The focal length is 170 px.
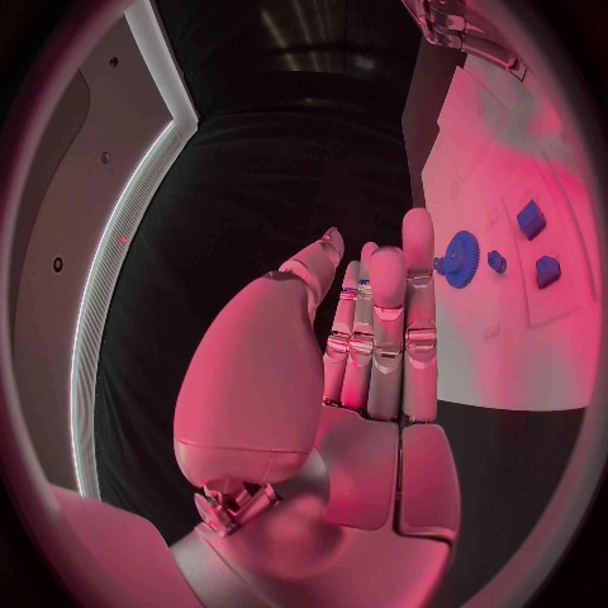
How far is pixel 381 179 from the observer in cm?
78.2

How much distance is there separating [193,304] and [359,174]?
98.4cm

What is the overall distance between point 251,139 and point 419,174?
116.7 centimetres

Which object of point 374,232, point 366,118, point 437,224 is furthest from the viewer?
point 366,118

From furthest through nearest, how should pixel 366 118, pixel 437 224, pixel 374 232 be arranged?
pixel 366 118 → pixel 374 232 → pixel 437 224

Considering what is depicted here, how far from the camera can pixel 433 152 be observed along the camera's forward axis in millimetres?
237

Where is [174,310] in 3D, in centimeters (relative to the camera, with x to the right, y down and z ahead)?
(-64.1, 3.0, 68.9)

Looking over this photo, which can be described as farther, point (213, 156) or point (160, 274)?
point (213, 156)

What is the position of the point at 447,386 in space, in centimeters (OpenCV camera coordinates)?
(18.0, 8.5, 16.4)

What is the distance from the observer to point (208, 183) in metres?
0.901

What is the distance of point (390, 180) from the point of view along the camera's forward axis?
0.776 metres

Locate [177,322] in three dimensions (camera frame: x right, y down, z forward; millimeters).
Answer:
(-602, 72, 673)

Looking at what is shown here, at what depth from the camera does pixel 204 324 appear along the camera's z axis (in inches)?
25.86

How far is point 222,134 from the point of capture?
1071mm

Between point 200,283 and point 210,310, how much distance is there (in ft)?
0.444

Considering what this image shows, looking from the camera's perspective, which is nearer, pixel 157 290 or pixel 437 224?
pixel 437 224

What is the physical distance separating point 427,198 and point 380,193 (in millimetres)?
571

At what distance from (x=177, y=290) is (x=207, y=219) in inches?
13.54

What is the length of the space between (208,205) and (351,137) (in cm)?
95.3

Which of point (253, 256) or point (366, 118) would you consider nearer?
point (253, 256)

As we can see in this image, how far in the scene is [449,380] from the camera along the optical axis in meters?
0.164

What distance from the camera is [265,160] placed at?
0.889 metres

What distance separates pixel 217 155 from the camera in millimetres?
985
